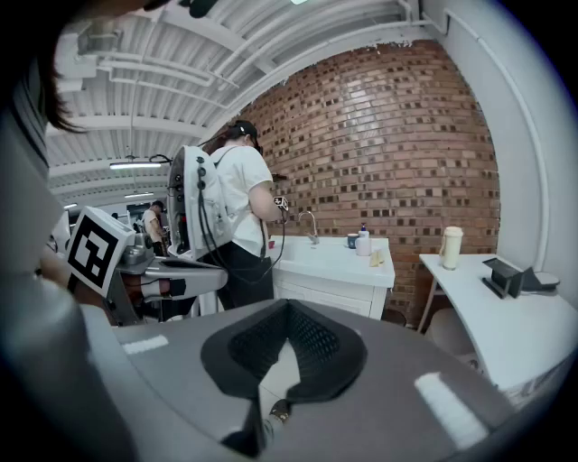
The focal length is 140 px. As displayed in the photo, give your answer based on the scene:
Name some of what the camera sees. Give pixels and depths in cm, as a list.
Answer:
- vanity (331, 295): 57.6 cm

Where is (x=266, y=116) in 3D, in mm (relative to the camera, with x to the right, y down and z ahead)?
(-245, -1183, 1176)

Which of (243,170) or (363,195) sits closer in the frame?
(243,170)

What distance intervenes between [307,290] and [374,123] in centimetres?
115.8

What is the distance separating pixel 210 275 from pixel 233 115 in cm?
218.7

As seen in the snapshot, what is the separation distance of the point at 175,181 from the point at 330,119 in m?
1.123

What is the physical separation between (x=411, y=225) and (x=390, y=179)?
12.92 inches

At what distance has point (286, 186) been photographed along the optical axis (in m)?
1.183

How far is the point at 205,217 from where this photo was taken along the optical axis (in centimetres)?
43.7

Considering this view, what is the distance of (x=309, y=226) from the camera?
44.21 inches

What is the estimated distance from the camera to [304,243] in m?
1.075

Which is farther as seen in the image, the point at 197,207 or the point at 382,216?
the point at 382,216

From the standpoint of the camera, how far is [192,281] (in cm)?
13.7

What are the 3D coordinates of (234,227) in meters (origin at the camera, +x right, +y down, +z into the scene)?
(-0.224, -0.008, 0.522)

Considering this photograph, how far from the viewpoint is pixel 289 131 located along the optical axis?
1075 millimetres

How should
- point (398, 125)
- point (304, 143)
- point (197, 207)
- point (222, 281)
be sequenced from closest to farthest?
1. point (222, 281)
2. point (197, 207)
3. point (398, 125)
4. point (304, 143)

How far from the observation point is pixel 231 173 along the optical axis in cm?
49.9

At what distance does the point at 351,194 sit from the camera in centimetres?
90.0
